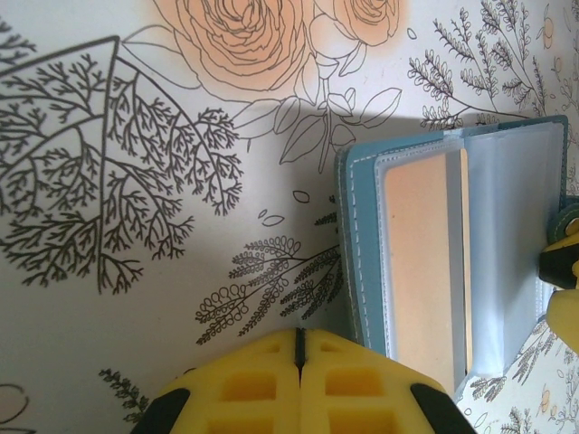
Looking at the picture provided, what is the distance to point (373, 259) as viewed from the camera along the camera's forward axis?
82 mm

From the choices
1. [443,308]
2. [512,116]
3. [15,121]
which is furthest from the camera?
[512,116]

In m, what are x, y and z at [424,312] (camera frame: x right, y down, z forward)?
(0.038, 0.027, 0.100)

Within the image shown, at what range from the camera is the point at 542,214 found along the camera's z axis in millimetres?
157

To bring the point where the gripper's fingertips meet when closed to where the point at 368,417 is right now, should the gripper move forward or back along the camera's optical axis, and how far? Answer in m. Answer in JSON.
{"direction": "back", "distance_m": 0.037}

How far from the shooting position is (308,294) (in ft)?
0.316

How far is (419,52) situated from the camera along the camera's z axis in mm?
113

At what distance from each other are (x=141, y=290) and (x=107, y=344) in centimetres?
1.2

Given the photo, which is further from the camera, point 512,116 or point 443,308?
point 512,116

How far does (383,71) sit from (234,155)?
5.6 centimetres

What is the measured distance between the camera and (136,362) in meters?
0.072

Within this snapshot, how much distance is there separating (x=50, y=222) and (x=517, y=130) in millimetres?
152

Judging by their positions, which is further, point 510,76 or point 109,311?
point 510,76

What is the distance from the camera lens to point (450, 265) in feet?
0.362

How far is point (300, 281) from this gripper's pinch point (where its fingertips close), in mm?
17

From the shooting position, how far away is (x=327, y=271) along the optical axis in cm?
10.0

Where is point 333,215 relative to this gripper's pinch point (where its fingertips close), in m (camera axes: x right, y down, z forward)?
(0.010, -0.035, 0.005)

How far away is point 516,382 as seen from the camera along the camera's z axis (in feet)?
0.594

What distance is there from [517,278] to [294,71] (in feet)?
0.412

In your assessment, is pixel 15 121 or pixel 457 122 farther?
pixel 457 122

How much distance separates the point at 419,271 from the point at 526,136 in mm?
85

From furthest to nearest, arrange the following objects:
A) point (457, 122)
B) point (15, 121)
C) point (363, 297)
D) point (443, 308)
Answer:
point (457, 122), point (443, 308), point (363, 297), point (15, 121)

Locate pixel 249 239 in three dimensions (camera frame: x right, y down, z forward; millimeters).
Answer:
(-10, 5, 84)

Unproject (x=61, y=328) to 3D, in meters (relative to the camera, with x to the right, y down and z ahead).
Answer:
(-0.043, 0.020, 0.064)

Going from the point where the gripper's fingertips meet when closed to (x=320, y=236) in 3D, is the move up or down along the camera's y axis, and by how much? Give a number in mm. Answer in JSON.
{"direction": "up", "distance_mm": 29}

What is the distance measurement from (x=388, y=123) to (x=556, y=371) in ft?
0.682

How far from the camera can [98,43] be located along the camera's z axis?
0.207 feet
